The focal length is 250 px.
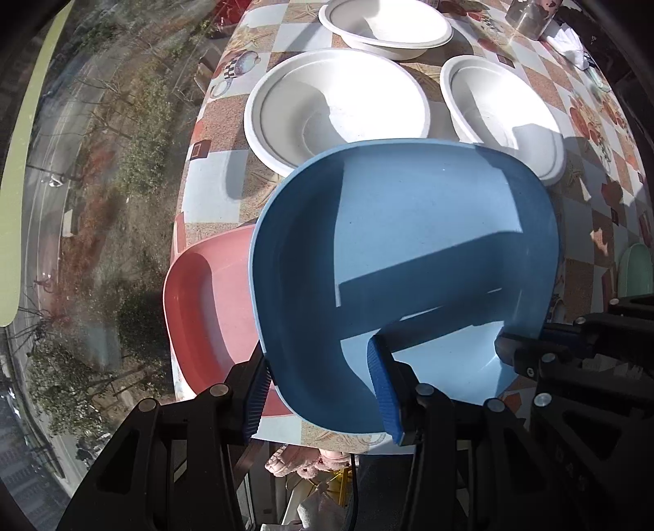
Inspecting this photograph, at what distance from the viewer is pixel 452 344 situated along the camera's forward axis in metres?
0.12

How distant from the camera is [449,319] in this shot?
116 mm

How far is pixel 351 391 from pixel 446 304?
0.219 ft

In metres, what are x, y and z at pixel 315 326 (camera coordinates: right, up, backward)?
(-0.003, -0.023, -0.120)

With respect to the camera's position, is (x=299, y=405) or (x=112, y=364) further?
(x=112, y=364)

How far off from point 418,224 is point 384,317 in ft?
0.16

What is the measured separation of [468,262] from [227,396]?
0.12m

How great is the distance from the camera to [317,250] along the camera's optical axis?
11.2 centimetres

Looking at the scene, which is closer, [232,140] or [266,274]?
[266,274]

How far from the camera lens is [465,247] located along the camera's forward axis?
111mm

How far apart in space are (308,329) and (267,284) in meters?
0.03

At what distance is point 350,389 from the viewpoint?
0.407ft

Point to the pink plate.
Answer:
(204, 311)

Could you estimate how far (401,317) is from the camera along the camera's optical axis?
0.12 meters

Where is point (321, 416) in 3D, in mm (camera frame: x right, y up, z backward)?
(0, -73, -119)

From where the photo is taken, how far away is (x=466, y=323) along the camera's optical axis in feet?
0.38

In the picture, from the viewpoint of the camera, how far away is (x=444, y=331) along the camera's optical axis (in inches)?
4.61

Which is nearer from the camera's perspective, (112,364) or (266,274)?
(266,274)
